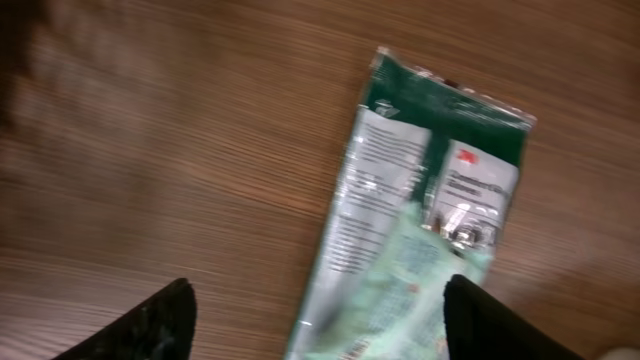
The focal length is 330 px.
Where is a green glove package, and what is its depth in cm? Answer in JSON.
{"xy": [427, 180], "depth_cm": 23.6}
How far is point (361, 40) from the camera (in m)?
0.249
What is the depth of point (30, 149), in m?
0.214
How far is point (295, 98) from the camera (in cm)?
24.0
